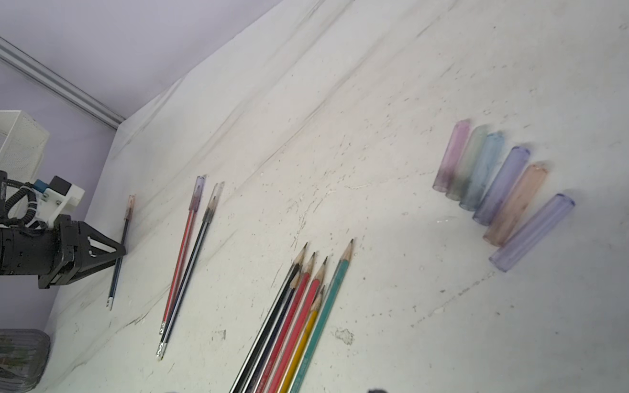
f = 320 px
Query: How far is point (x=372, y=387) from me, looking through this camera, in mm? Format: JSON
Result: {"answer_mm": 201}
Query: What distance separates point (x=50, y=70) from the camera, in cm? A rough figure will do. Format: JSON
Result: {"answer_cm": 70}
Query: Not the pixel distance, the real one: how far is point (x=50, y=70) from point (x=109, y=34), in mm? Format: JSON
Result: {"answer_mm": 230}
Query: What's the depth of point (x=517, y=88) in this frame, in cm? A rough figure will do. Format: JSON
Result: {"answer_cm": 24}
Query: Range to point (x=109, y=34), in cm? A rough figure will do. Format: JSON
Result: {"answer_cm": 61}
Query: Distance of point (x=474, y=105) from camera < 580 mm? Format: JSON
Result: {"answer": true}
